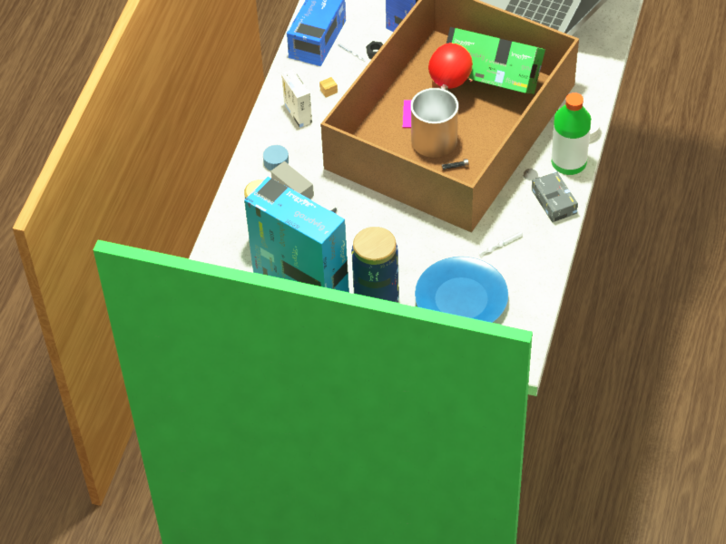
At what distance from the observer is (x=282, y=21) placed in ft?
14.94

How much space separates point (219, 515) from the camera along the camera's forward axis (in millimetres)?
3247

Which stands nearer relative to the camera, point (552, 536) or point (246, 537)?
point (246, 537)

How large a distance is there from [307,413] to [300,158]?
0.58 metres

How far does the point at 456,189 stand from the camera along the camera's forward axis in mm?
3100

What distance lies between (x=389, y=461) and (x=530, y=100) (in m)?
0.79

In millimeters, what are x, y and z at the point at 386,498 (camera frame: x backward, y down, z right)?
(-3032, 375, 38)

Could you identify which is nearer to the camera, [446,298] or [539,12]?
[446,298]

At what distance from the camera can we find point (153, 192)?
3644mm

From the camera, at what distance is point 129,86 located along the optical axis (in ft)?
11.07

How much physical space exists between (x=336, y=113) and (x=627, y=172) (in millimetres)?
1214

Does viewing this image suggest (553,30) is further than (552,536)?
No

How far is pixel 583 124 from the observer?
124.01 inches

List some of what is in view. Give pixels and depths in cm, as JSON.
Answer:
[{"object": "jar", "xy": [376, 264], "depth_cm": 295.6}]

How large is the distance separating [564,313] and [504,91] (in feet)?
2.53

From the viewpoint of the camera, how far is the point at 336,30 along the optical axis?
3444 millimetres

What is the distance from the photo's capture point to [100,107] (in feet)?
10.65

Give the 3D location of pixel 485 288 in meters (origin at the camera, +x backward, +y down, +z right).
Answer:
(-3.088, 0.028, 0.206)
